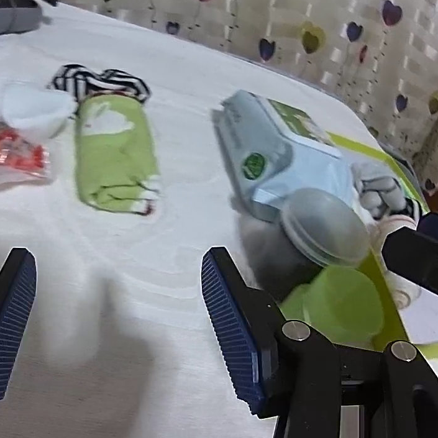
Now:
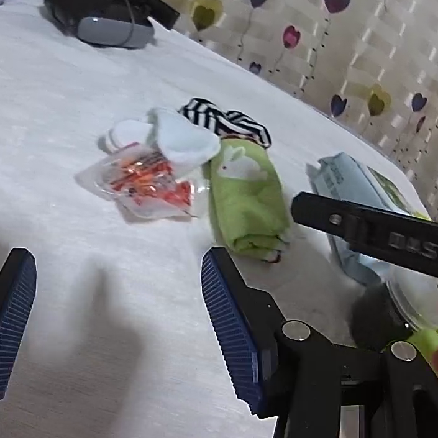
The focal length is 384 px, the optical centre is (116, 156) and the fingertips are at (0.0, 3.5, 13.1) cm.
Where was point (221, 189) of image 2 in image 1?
[83, 147]
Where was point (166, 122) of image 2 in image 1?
[11, 93]
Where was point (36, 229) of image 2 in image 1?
out of view
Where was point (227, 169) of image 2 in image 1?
[91, 127]
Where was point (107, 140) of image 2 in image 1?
out of view
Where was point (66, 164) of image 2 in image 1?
out of view
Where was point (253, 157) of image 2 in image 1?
[119, 110]
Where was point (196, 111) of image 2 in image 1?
[65, 77]
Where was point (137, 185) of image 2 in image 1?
out of view
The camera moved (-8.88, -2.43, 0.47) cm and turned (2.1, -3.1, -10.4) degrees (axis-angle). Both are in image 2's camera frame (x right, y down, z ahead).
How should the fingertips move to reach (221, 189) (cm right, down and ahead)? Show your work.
In image 1: (83, 147)
Lens distortion: small
Without the rotation = (83, 147) rotated by (-2.1, 3.1, 10.4) degrees = (105, 157)
Shift in x = 105 - 221 = -116 px
Pixels from centre = 105 - 116 = -11 px
Depth = (focal length · move right - pixels from centre · move ahead) / shift = (384 · (-8.88) - (-11) · 0.47) / (-116) = (-3409.92 - (-5.17)) / (-116) = -3404.75 / (-116) = 29.4 cm
Right of the camera ≈ 8.3 cm
Down from the camera ≈ 2.5 cm
Offset = (right, down, depth) - fingertips = (8.3, 2.5, 29.4) - (0.0, 3.5, 13.1) = (8.3, -1.0, 16.3) cm
Would closing now pinch that exact spot? no
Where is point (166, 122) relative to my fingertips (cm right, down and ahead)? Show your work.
In image 1: (11, 93)
Lens distortion: small
Without the rotation = (11, 93) rotated by (-2.1, 3.1, 10.4) degrees = (45, 92)
Shift in x = 45 - 166 = -121 px
Pixels from centre = 45 - 116 = -71 px
Depth = (focal length · move right - pixels from centre · move ahead) / shift = (384 · (-8.88) - (-71) · 0.47) / (-121) = (-3409.92 - (-33.37)) / (-121) = -3376.55 / (-121) = 27.9 cm
Right of the camera = (x - centre x) · depth / focal length = (166 - 116) · 27.9 / 384 = 3.6 cm
Down from the camera = (y - centre y) · depth / focal length = (122 - 156) · 27.9 / 384 = -2.5 cm
Offset = (right, down, depth) - fingertips = (3.6, -2.5, 27.9) - (0.0, 3.5, 13.1) = (3.6, -6.0, 14.8) cm
Would closing now pinch that exact spot? no
